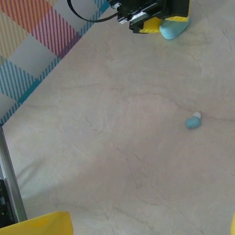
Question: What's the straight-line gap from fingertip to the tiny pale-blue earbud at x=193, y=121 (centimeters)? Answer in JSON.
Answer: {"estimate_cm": 25}

